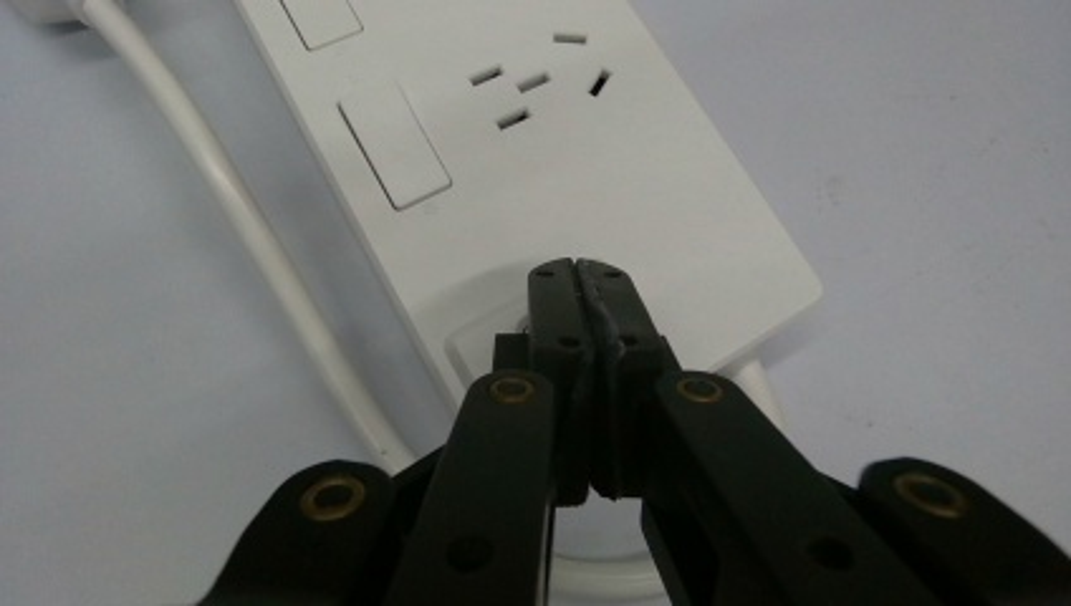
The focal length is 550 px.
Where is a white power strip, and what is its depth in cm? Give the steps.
Pixel: (519, 145)
Edges: (367, 246), (676, 74)
Size in the image = √((676 − 367)² + (246 − 74)²) = 354 px
Actual size ≈ 8.4 cm
Distance = focal length × actual size ÷ size in the image = 550 × 8.4 ÷ 354 = 13.1 cm
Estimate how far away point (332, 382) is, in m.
0.12
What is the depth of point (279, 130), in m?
0.14
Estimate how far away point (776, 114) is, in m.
0.16
